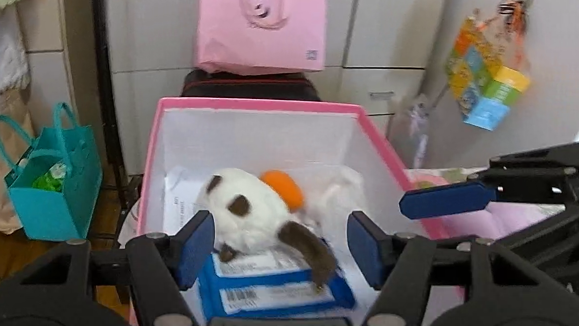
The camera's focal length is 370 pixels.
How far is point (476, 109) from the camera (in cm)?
81.6
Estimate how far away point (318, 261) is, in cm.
28.4
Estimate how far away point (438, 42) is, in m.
1.13
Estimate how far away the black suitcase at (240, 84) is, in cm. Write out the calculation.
Real size ≈ 33.1 cm
Edges: (183, 82), (313, 87)
Size in the image = √((313 - 183)² + (87 - 82)²) = 130 px
Distance = focal length × real size / size in the image = 370 × 33.1 / 130 = 94.2 cm
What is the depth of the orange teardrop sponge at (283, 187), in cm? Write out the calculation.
Real size ≈ 4.8 cm
Edges: (268, 171), (301, 206)
Size in the image = √((301 - 268)² + (206 - 171)²) = 48 px
Distance = focal length × real size / size in the image = 370 × 4.8 / 48 = 37.0 cm
